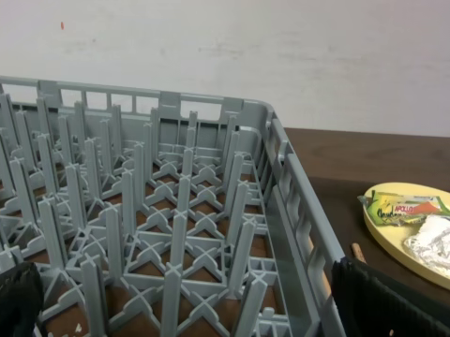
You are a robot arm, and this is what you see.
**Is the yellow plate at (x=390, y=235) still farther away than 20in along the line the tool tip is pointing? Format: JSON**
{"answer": false}

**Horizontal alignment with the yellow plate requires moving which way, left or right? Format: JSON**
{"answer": "right"}

